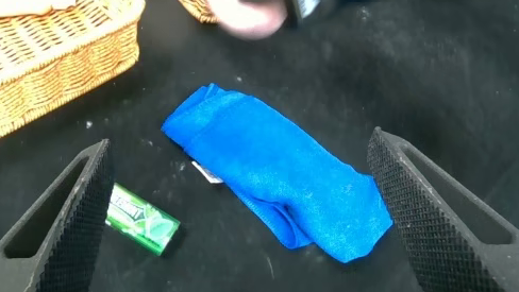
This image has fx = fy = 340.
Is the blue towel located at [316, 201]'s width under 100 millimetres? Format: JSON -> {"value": true}
